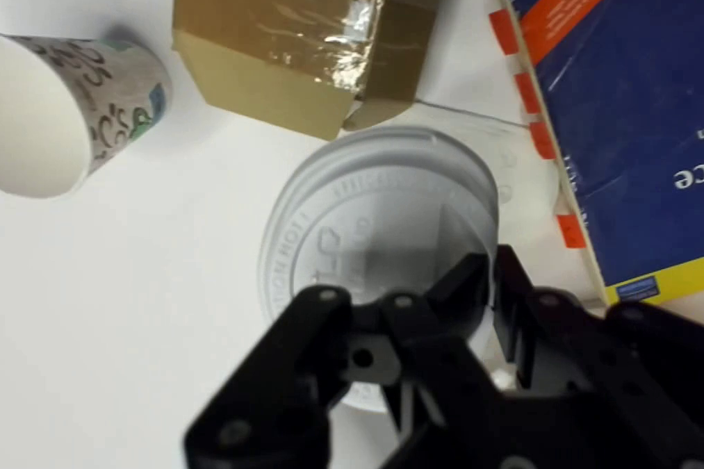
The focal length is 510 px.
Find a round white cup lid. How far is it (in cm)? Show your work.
Position in the image: (383, 209)
Edge pixels: (265, 237), (496, 192)
Apparent size = √((496 - 265)² + (237 - 192)²) = 235 px
Physical size ≈ 7.9 cm
Distance = focal length × physical size / apparent size = 510 × 7.9 / 235 = 17.1 cm
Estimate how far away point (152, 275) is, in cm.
43.1
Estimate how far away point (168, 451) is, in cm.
52.3
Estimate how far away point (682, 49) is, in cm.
27.3
